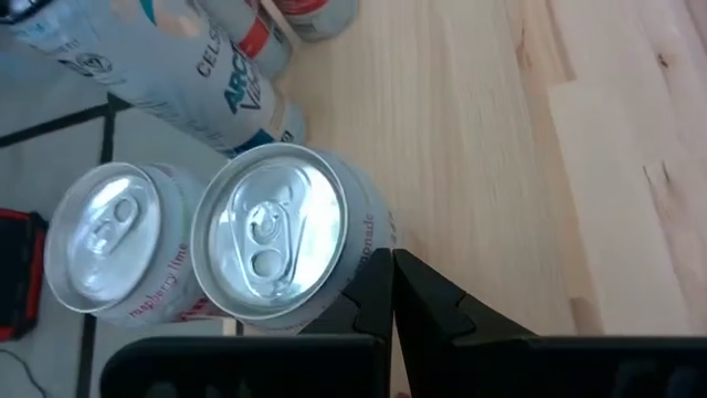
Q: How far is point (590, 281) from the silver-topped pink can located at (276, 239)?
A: Approximately 20.6 cm.
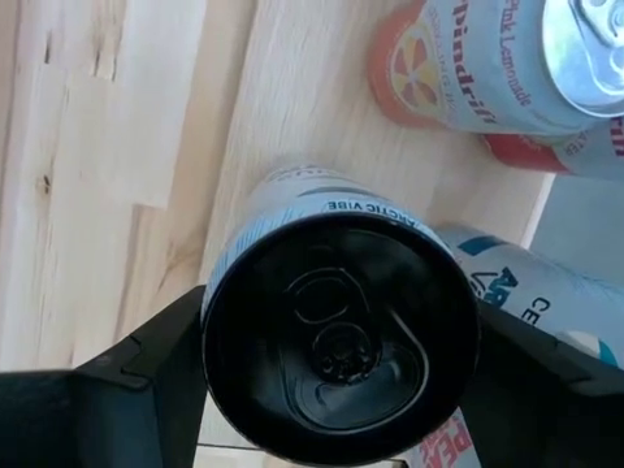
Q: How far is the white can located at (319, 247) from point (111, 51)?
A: Approximately 22.0 cm.
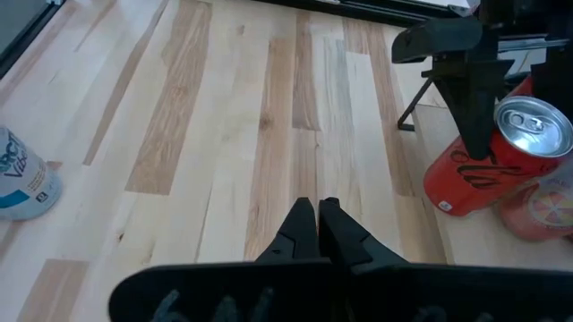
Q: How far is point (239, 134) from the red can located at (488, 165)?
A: Approximately 26.4 cm.
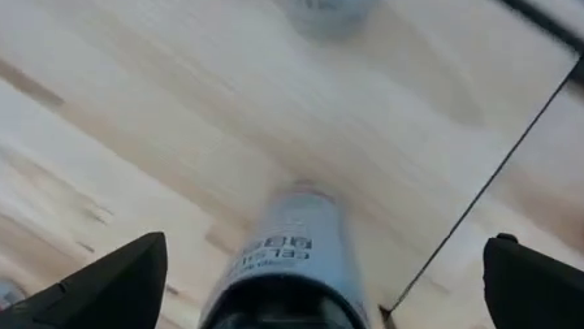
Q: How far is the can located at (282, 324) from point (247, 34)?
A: Approximately 19.1 cm.
